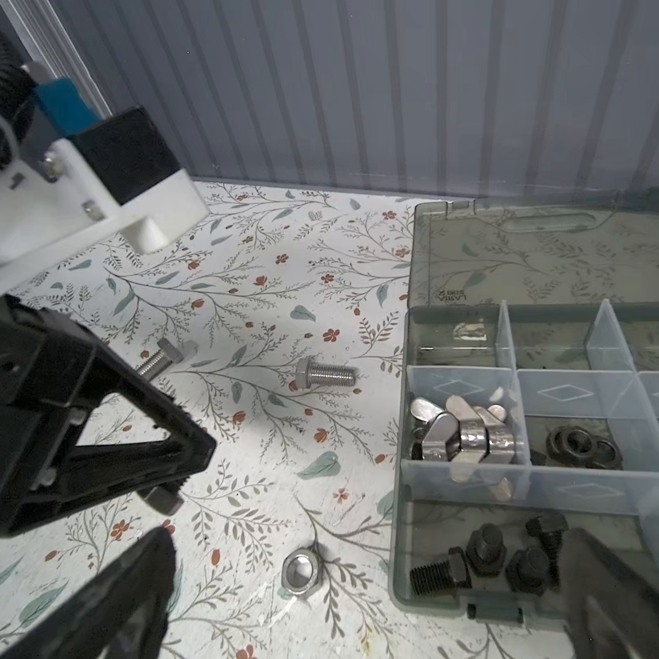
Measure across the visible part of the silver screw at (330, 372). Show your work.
Real size: about 5.2 cm
Edges: (295, 372), (356, 372)
Size in pixels = 356 - 295 = 61 px
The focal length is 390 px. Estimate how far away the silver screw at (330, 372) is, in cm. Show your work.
Distance = focal length * real size / size in pixels = 390 * 5.2 / 61 = 33.2 cm
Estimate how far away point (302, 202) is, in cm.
54.9
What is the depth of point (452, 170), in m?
0.516
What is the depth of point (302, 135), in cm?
56.9
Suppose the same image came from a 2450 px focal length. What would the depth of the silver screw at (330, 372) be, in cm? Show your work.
Distance = focal length * real size / size in pixels = 2450 * 5.2 / 61 = 208.9 cm
